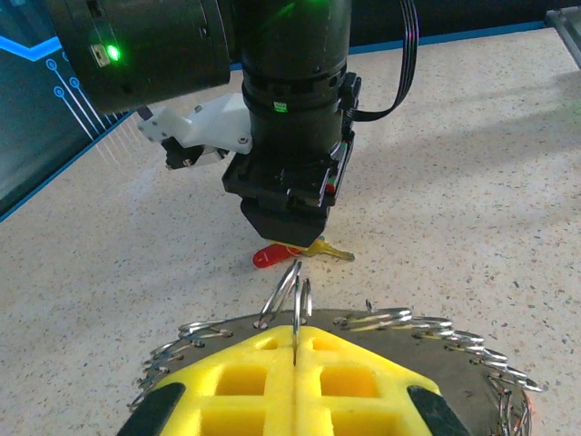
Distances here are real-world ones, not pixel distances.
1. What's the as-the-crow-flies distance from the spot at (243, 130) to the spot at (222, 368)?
6.8 inches.
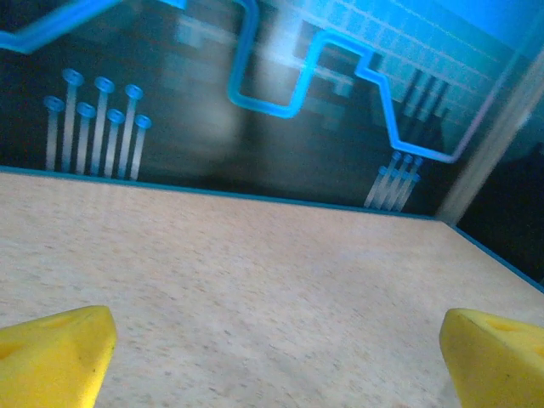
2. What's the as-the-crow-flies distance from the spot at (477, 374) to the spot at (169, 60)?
19.1 inches.
